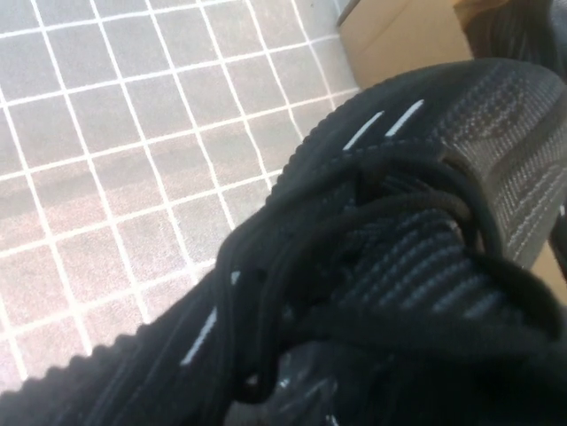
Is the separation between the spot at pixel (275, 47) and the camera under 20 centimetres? No.
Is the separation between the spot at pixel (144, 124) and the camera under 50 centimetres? Yes.
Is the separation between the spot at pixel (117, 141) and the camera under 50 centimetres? Yes.
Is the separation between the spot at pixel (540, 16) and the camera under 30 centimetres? No.
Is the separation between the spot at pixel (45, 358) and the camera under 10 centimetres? No.
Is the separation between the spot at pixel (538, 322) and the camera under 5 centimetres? No.
